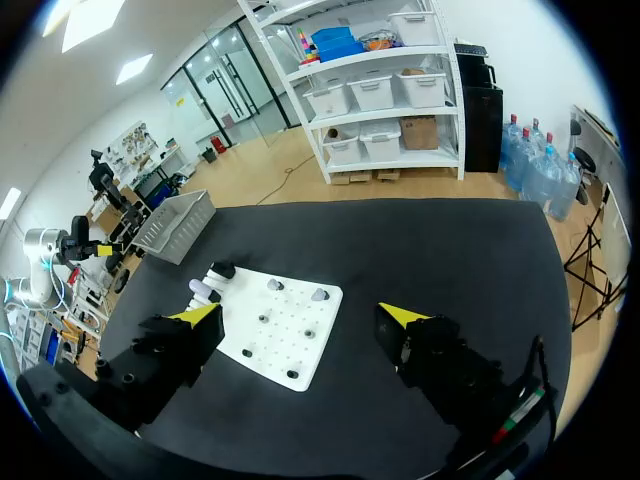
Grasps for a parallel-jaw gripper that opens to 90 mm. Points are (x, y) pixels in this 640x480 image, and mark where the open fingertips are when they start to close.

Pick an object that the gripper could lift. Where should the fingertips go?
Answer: [[212, 274], [242, 271]]

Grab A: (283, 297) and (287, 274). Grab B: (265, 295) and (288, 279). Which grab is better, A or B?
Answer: B

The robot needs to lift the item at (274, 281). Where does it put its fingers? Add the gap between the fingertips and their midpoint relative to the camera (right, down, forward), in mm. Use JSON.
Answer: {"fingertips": [[267, 295], [286, 278]], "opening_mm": 41, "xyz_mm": [-48, 87, 332]}

